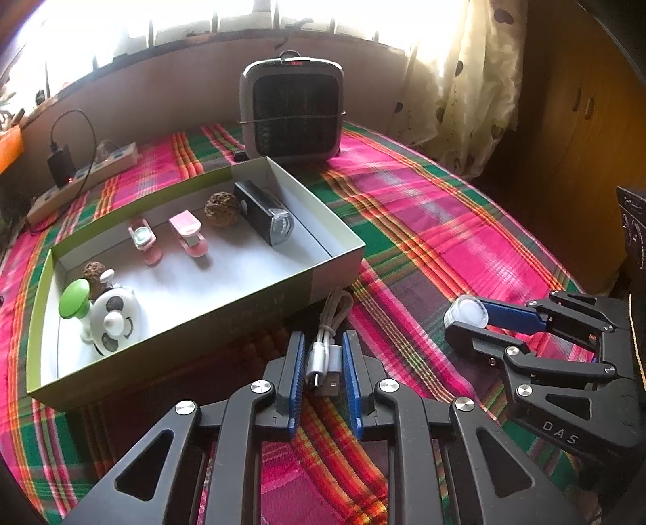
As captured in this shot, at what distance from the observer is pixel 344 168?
28.3 centimetres

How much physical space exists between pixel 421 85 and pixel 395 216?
0.622 metres

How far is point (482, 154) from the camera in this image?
0.607 meters

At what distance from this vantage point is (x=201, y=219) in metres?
0.201

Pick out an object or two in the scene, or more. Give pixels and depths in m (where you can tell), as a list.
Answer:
- coiled white USB cable (323, 343)
- cardboard box (226, 301)
- grey heater (293, 111): 0.224 m
- plaid cloth (424, 226): 0.224 m
- power strip (83, 178)
- black bike light (265, 212): 0.170 m

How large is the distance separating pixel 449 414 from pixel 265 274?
14.0cm

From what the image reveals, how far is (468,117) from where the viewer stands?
52.7 centimetres

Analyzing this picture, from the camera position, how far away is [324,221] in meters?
0.174

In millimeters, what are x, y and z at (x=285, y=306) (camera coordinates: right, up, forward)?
(-22, -18, 141)

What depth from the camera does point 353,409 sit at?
0.076 metres

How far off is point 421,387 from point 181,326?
5.19 inches

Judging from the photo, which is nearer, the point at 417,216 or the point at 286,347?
the point at 286,347

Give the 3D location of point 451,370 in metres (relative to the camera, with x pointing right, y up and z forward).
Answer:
(0.080, -0.060, 0.132)

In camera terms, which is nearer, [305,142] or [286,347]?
[286,347]

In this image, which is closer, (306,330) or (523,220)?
(306,330)

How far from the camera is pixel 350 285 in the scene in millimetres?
170

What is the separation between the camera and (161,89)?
321mm

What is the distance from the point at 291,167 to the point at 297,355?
9.38 inches
